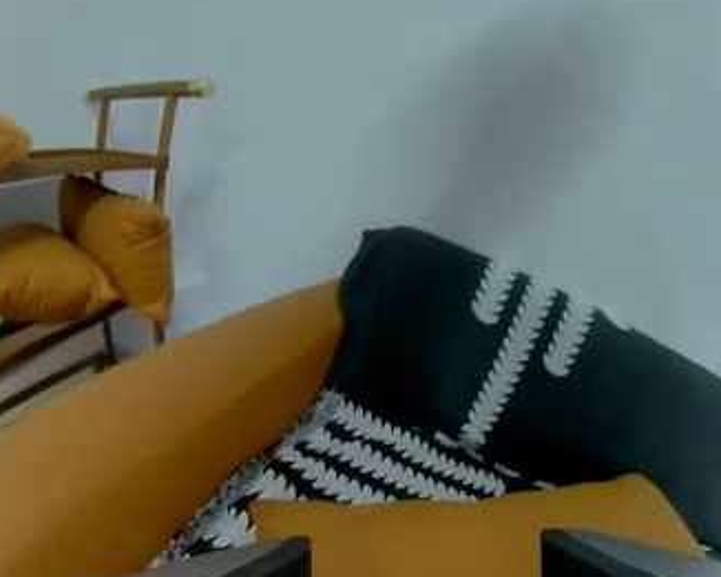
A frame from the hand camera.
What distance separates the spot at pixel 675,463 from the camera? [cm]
33.3 centimeters
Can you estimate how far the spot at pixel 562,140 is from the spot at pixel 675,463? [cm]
54.7 centimeters
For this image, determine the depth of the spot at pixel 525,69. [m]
0.444 meters
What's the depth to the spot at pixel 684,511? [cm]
30.6 centimeters
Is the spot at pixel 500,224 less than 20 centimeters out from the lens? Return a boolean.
false
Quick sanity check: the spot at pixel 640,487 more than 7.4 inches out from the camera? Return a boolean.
true
